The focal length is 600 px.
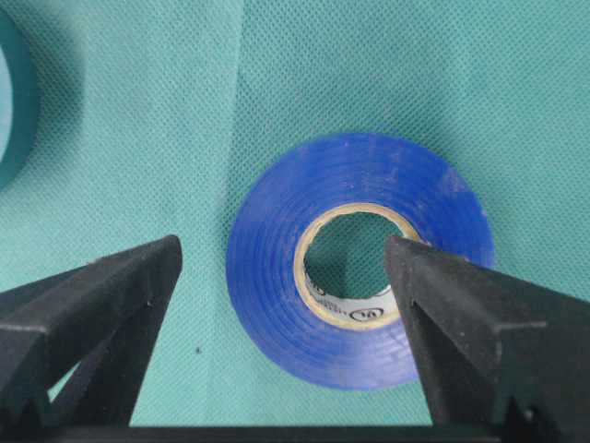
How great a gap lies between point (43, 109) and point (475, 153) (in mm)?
124

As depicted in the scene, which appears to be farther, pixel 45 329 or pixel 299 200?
pixel 299 200

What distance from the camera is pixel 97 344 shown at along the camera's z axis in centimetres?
10.5

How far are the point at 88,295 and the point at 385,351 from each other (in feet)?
0.324

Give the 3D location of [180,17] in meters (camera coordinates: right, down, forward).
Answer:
(-0.031, -0.058, 0.164)

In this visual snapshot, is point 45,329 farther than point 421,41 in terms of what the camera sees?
No

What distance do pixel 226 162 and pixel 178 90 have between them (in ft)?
0.078

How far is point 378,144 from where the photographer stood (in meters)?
0.167

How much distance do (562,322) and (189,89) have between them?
11.7cm

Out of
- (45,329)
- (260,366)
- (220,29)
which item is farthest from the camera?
(260,366)

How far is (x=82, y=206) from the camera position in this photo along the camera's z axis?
0.174 m

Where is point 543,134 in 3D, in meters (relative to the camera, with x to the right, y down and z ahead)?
(0.073, -0.028, 0.174)

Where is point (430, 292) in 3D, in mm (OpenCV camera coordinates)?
(26, 12, 115)

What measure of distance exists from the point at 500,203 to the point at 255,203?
0.073 metres

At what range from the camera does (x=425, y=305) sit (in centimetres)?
11.9

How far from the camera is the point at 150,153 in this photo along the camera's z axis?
17.1cm

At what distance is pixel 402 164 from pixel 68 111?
95 millimetres

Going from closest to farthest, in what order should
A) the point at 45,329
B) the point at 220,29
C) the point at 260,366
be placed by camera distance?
the point at 45,329 < the point at 220,29 < the point at 260,366

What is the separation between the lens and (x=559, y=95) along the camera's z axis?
172 millimetres

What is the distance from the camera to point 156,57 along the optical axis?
0.166 m

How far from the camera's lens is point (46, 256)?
0.176m

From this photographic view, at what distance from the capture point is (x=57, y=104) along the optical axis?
0.168 metres
